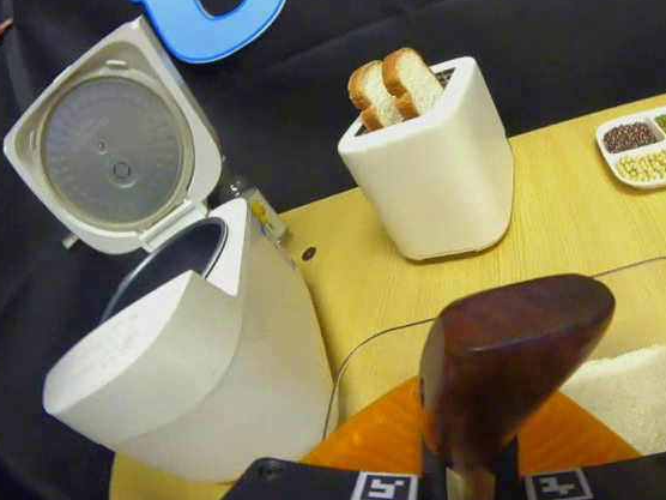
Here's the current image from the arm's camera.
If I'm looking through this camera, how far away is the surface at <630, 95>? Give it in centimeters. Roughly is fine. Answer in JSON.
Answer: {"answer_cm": 47}
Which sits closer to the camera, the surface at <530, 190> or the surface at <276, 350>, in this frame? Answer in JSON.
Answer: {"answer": "surface at <276, 350>"}
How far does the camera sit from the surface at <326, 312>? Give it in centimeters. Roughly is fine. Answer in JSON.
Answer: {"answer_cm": 42}
